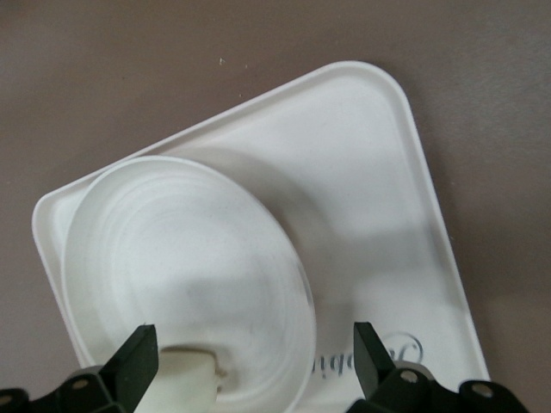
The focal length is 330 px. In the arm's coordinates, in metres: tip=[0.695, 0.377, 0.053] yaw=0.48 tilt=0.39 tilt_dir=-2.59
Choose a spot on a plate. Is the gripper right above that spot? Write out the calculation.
Plate: at (186, 284)
Going straight down, the gripper lands at: (292, 289)
Gap right in the picture ~ -0.081 m
Gap up in the picture ~ -0.006 m
Picture right, in the arm's axes = (cos(yaw), sin(yaw)) = (cos(0.48), sin(0.48)) = (0.887, 0.462)
Picture up, in the arm's axes = (-sin(yaw), cos(yaw)) = (-0.462, 0.887)
Move = gap right * picture right + gap up * picture up = -0.081 * (0.887, 0.462) + (-0.006) * (-0.462, 0.887) = (-0.069, -0.043) m
New position = tip + move = (0.695, 0.377) + (-0.069, -0.043) = (0.626, 0.334) m
Length of the move = sqrt((-0.069)**2 + (-0.043)**2) = 0.081 m
Lined up (within 0.02 m)? 0.081 >= 0.02, so no
